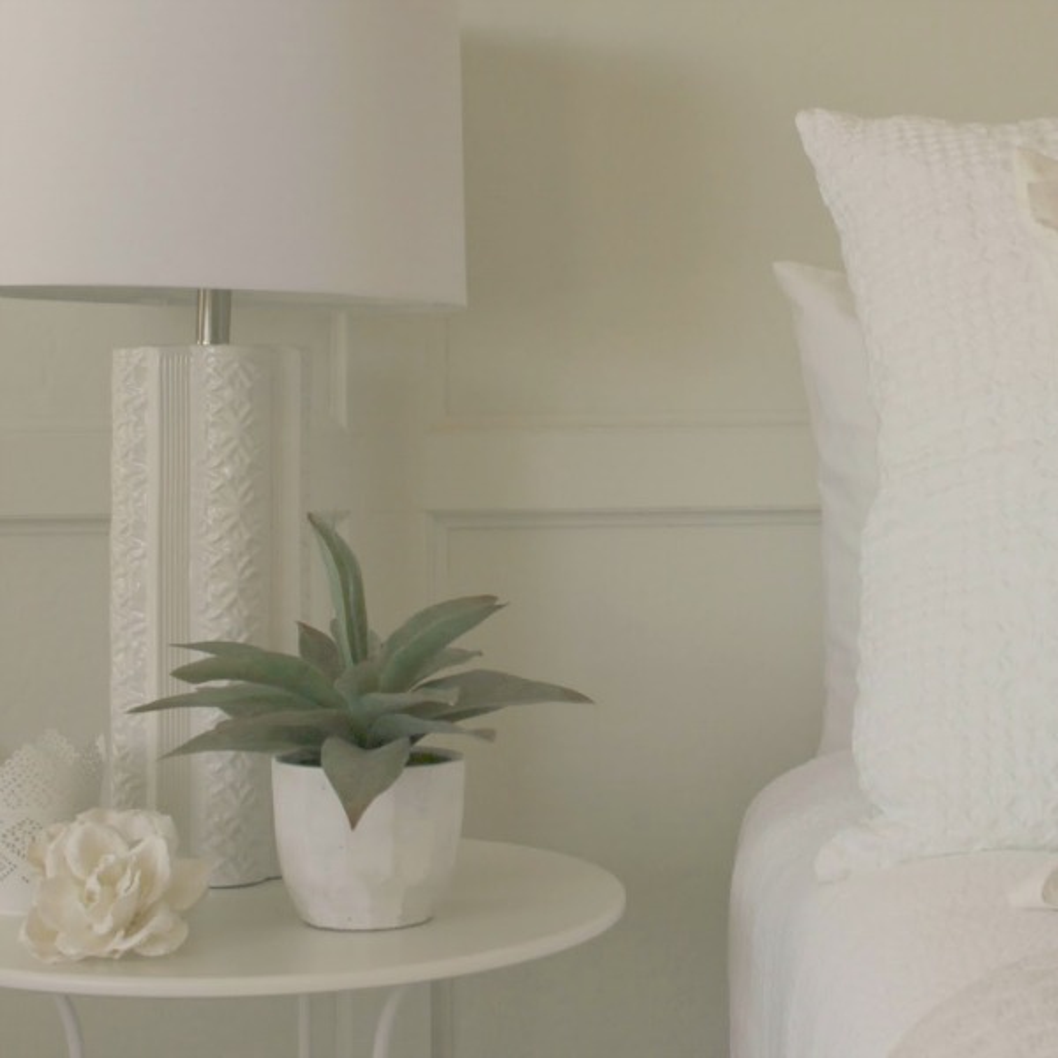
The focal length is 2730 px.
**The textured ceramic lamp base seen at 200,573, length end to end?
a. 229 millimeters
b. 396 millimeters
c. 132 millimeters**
b.

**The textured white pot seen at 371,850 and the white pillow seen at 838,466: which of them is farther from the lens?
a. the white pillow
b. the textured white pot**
a.

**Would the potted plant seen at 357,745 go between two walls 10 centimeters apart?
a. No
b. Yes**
a.

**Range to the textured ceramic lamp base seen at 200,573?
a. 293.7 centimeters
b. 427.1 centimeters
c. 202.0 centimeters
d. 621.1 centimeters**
c.

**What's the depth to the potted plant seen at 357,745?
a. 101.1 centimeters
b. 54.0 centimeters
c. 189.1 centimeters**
c.

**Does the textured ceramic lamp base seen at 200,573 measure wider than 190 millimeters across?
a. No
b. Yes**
a.

